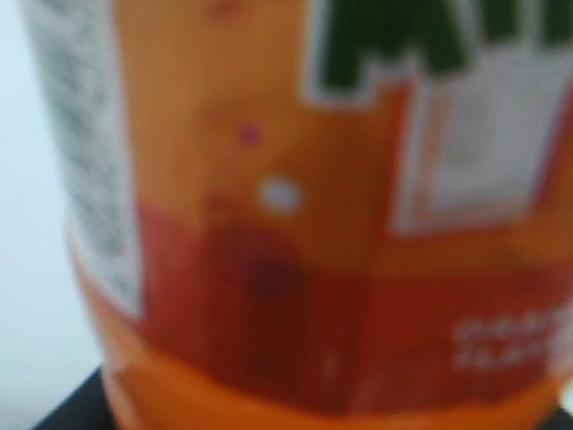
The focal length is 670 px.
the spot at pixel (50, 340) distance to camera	18.4 cm.
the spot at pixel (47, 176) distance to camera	23.6 cm.
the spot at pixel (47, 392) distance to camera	17.2 cm.
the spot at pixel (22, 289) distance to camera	19.7 cm.
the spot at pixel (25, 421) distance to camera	16.6 cm.
